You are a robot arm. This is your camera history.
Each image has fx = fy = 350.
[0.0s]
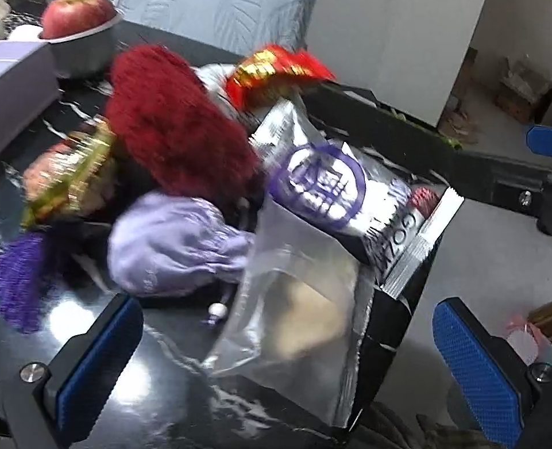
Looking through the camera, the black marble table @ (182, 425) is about 13.2 cm away.
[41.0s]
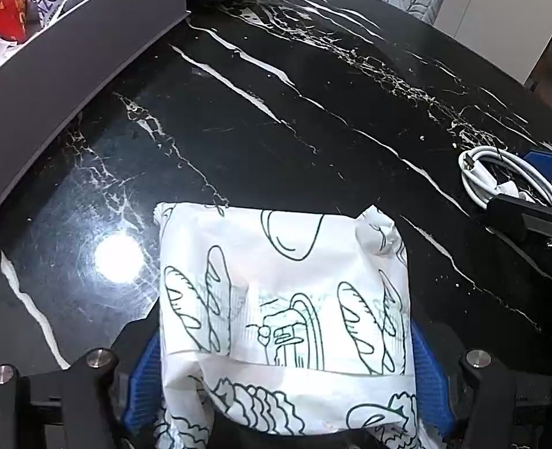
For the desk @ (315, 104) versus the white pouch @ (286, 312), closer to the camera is the white pouch.
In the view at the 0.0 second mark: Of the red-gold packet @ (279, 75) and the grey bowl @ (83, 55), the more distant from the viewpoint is the grey bowl.
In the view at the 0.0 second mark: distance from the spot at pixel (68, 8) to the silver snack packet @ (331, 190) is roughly 28.8 cm
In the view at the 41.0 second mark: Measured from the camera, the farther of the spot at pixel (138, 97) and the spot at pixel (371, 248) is the spot at pixel (138, 97).
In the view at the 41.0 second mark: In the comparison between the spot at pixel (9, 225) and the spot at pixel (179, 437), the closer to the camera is the spot at pixel (179, 437).
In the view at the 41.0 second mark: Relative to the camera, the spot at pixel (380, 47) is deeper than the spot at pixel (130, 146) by 6.5 cm.
